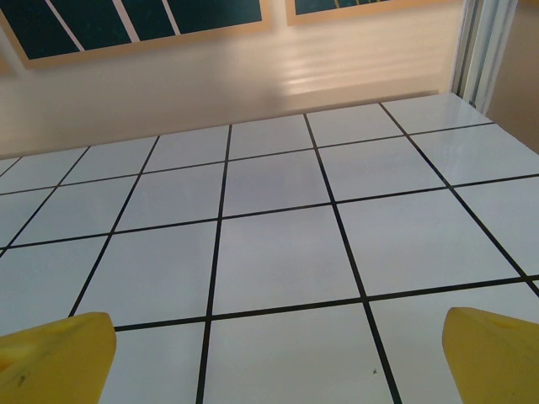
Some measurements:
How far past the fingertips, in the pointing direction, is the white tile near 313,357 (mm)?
60 mm in the pointing direction.
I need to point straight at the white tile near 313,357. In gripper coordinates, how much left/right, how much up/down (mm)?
It's 23 mm to the right and 86 mm down.
